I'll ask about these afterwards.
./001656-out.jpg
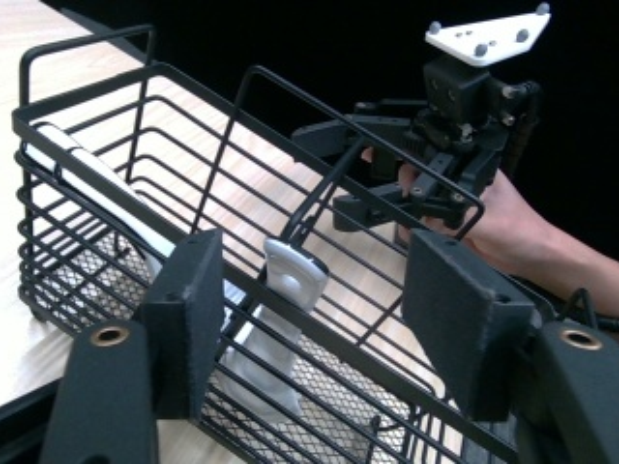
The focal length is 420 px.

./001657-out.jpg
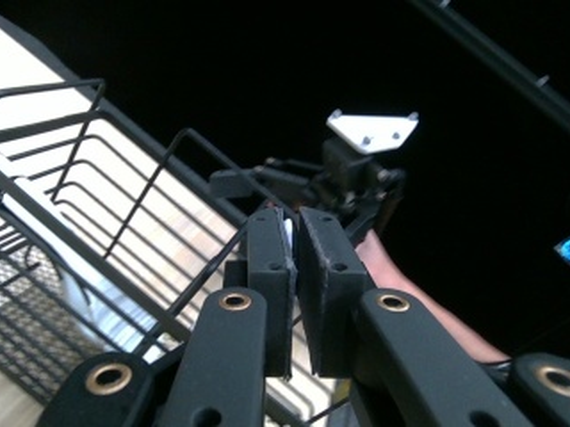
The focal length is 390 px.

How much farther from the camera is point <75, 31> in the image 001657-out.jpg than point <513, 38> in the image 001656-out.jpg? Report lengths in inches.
38.8 inches

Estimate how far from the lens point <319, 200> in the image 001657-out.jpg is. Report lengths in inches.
12.7 inches

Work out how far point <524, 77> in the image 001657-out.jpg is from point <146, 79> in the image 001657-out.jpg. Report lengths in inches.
42.5 inches

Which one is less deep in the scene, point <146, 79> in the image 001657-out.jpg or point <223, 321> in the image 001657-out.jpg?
point <223, 321> in the image 001657-out.jpg

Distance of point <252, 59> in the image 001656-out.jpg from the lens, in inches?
48.1 inches

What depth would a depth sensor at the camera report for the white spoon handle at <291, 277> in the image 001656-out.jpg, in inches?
4.4 inches

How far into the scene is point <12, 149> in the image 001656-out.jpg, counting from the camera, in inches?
11.2 inches

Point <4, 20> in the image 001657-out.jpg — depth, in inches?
50.9 inches

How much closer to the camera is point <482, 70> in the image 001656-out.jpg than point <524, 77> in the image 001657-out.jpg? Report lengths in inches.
28.1 inches

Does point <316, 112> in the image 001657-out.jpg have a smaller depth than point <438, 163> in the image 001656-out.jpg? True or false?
false

